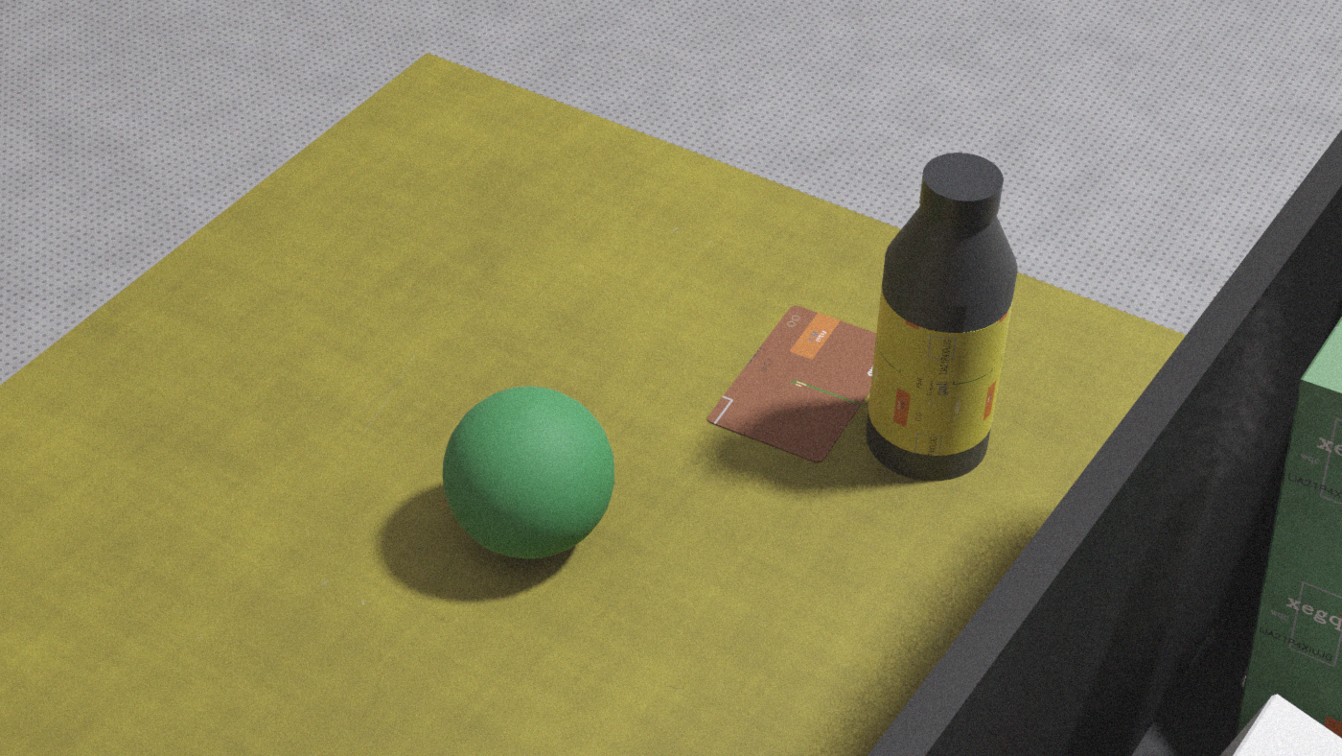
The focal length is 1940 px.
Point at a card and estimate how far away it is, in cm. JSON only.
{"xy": [800, 385], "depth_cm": 83.7}
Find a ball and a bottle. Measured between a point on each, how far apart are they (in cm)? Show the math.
Ball: at (528, 472), depth ≈ 71.8 cm
Bottle: at (942, 324), depth ≈ 73.9 cm
Offset across the image ≈ 16.6 cm
Depth offset = 73.9 - 71.8 = 2.1 cm
Total distance = √(offset across the image² + depth offset²) = √(16.6² + 2.1²) = 16.7 cm
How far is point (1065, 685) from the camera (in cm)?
53.4
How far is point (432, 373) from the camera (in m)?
0.84
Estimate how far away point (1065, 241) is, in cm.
217.2
